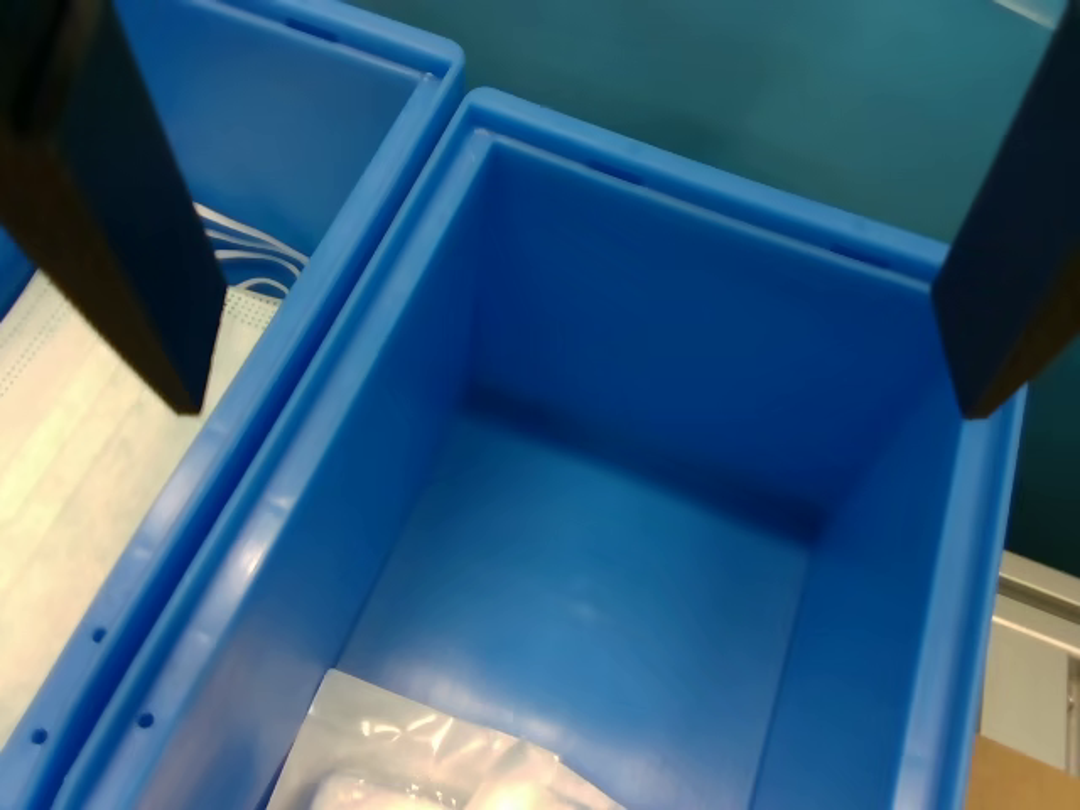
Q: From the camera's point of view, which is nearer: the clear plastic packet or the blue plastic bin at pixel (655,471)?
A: clear plastic packet
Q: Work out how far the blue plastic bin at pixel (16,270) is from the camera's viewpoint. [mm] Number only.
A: 367
